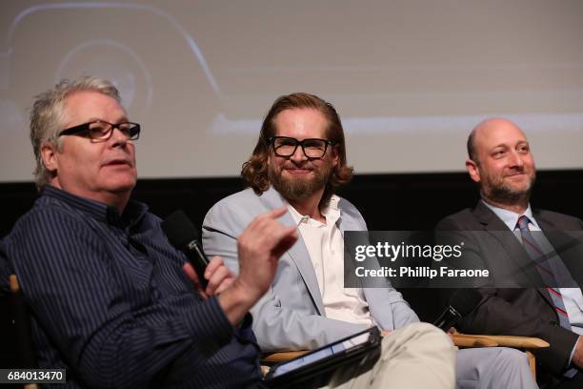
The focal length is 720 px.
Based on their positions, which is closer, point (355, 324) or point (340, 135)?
point (355, 324)

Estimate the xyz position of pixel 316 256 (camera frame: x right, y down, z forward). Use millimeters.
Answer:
(99, 246, 2844)

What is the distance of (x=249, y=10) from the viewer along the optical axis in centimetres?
413

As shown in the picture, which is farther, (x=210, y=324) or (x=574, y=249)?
(x=574, y=249)

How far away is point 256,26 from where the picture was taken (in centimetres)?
414

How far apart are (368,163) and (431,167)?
1.19ft

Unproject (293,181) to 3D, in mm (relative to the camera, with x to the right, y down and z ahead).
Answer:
(10, -52, 2893)

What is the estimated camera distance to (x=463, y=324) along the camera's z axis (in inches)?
122

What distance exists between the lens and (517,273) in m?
3.18

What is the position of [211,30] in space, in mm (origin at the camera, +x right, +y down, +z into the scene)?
(-459, -932, 4117)

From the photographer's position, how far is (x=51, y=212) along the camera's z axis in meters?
1.74

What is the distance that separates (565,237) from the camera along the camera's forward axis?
3375 mm

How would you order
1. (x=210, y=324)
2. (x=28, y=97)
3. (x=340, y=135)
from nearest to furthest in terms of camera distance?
(x=210, y=324), (x=340, y=135), (x=28, y=97)

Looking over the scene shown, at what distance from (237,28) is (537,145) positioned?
185cm

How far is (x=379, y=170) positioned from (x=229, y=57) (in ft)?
3.54

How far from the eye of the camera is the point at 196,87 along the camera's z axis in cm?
412

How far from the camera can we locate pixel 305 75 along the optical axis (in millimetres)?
4156

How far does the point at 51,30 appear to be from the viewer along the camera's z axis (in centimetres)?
407

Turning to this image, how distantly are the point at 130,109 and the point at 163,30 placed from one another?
49 centimetres

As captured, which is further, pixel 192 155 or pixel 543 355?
pixel 192 155

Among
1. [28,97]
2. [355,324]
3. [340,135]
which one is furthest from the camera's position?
[28,97]

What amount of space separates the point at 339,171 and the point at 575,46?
75.5 inches

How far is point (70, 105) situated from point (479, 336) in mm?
1699
